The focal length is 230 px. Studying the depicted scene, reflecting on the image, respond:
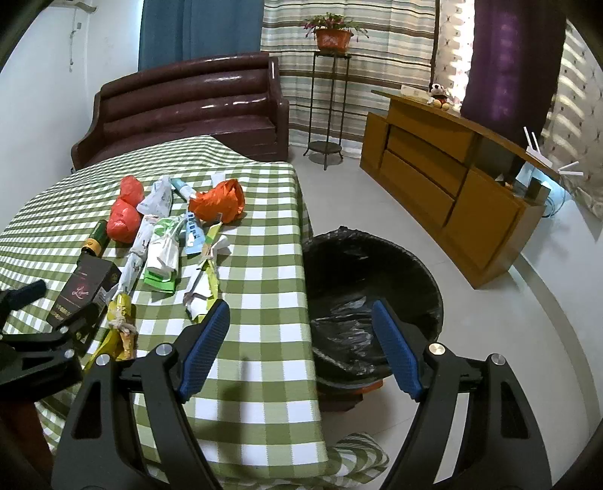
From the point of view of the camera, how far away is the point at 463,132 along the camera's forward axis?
2.524ft

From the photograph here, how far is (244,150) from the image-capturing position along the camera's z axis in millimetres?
1624

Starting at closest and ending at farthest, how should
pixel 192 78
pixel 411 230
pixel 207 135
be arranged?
pixel 207 135 → pixel 411 230 → pixel 192 78

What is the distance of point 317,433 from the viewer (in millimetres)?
101

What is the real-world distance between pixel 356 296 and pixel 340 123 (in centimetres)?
185.2

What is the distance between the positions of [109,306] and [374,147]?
1757 mm

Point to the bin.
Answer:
[373, 298]

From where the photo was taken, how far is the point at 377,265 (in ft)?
1.21

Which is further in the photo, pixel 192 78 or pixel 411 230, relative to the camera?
pixel 192 78

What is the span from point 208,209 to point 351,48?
211.9 cm

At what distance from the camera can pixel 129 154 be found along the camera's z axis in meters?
0.51

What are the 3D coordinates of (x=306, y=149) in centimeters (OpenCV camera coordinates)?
(4.7, -90.1, 210.7)

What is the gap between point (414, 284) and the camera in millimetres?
323

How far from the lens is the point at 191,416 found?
0.10 meters

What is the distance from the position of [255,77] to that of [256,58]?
0.21 metres

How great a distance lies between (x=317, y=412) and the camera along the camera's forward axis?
0.11 m

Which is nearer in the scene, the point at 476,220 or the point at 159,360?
the point at 159,360

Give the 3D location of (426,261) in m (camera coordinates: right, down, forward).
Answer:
(0.627, 0.090, 1.053)
